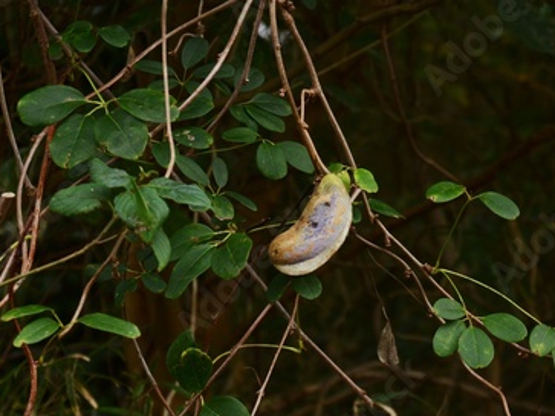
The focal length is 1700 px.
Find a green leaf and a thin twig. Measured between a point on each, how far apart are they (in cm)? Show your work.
Green leaf: at (49, 104), depth ≈ 122.1 cm
Thin twig: at (262, 393), depth ≈ 129.9 cm
Gap across the image ≈ 26.3 cm
Depth gap = 129.9 - 122.1 = 7.8 cm
Distance = √(gap across the image² + depth gap²) = √(26.3² + 7.8²) = 27.4 cm
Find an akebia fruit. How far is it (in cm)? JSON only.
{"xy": [315, 230], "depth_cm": 122.9}
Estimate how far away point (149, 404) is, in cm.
171.3
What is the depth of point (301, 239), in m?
1.231
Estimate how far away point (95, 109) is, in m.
1.239
